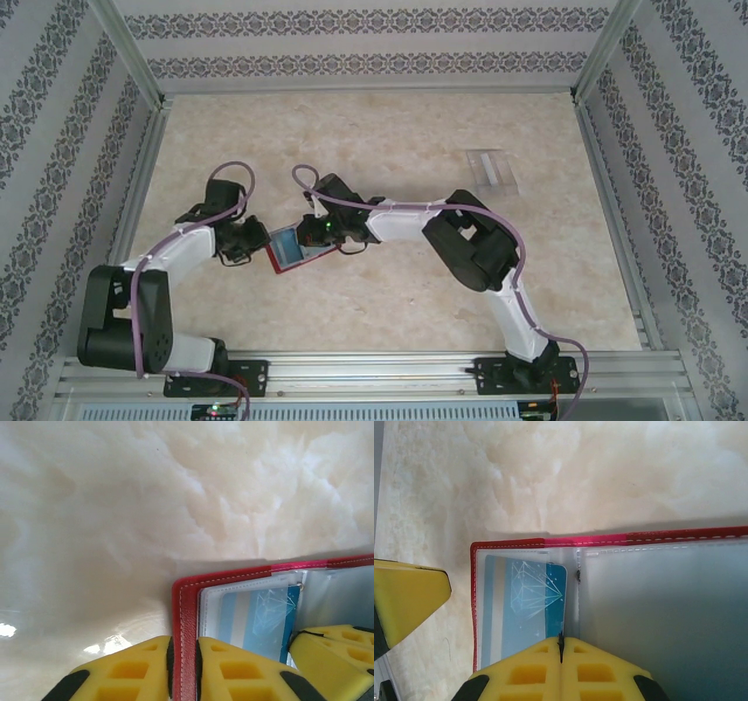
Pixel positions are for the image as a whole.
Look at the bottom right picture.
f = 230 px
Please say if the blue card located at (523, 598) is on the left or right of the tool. Going by the photo, left.
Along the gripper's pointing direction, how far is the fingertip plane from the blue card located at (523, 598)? Around 24 mm to go.
